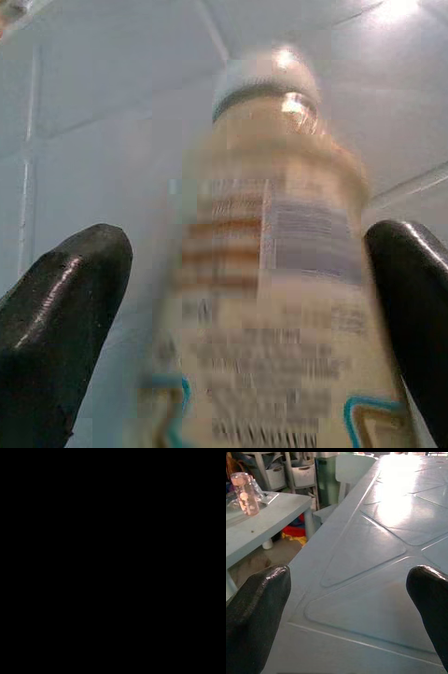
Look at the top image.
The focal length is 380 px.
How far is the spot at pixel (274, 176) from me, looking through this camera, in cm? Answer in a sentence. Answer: The scene depth at the spot at pixel (274, 176) is 8.9 cm.
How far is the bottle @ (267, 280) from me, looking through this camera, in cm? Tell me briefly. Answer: The scene depth at the bottle @ (267, 280) is 7.1 cm.
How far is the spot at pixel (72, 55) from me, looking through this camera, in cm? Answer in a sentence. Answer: The scene depth at the spot at pixel (72, 55) is 23.2 cm.
